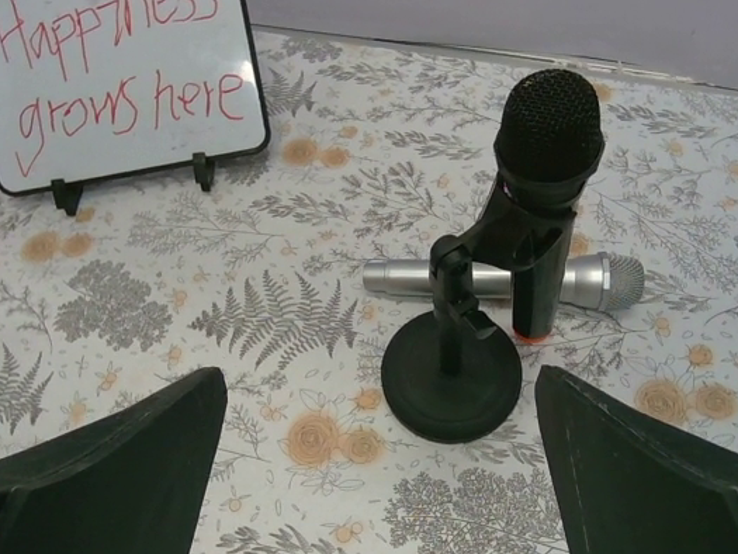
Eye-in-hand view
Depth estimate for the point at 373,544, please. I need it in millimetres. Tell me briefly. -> About 398mm from the camera.
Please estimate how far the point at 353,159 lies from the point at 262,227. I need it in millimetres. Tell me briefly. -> Around 121mm, point to point.
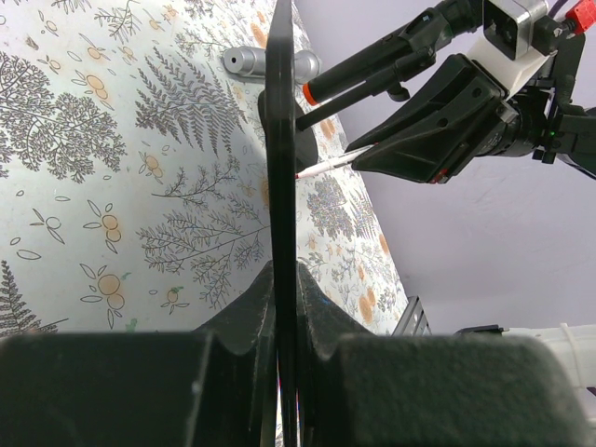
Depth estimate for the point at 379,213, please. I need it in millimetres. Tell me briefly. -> About 761mm from the camera.
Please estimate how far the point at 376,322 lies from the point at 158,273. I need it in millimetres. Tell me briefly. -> Around 377mm, point to point.
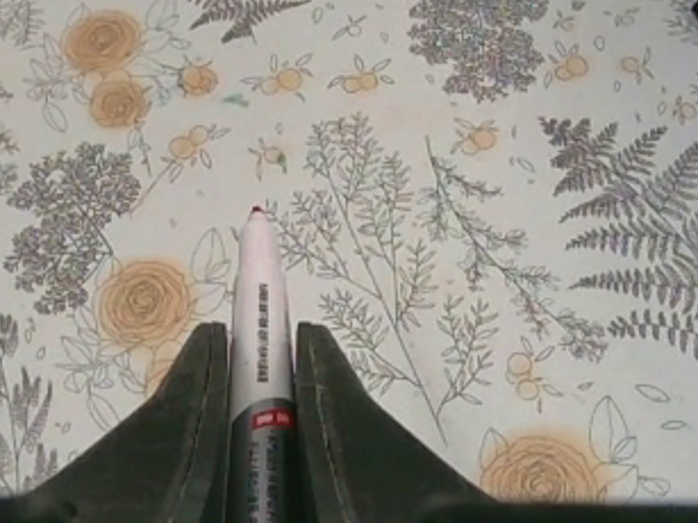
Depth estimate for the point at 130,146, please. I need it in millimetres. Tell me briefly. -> About 404mm from the camera.
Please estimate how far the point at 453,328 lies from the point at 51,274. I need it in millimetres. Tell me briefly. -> Around 171mm, point to point.
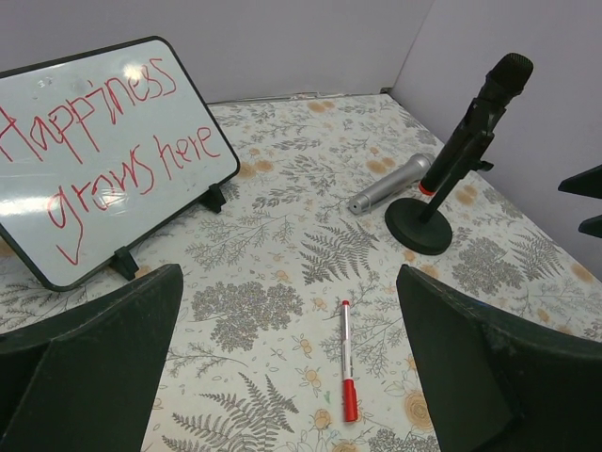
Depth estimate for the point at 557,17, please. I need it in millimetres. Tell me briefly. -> About 660mm from the camera.
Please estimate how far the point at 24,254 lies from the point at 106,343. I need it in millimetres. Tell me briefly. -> Around 326mm, point to point.
